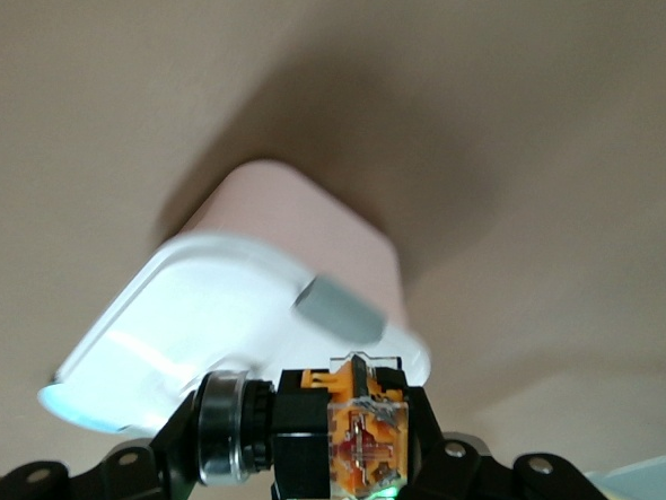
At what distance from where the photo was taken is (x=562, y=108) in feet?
1.115

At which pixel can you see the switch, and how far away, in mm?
(343,436), 128 mm

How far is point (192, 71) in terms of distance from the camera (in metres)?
0.349

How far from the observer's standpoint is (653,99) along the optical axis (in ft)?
1.076

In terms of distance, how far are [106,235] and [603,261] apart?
532 millimetres

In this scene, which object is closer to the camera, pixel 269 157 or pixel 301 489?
pixel 301 489

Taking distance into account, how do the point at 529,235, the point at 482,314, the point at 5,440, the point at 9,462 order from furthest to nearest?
the point at 9,462 > the point at 5,440 > the point at 482,314 > the point at 529,235

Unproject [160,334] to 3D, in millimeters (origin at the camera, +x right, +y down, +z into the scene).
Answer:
(-132, 65, 336)

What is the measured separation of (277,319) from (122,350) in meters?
0.147

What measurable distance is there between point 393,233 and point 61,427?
2.802 ft

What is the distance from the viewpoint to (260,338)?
0.324 meters

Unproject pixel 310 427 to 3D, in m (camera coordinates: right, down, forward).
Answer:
(-0.006, 0.051, 0.126)

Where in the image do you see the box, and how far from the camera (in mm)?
(264,312), 301 mm

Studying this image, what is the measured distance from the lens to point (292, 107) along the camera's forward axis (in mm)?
362

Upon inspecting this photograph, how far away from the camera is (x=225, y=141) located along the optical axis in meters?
0.391

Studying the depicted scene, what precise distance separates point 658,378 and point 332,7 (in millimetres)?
612

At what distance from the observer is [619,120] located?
13.45 inches

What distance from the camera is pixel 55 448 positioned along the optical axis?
3.225 ft

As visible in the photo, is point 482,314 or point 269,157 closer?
point 269,157
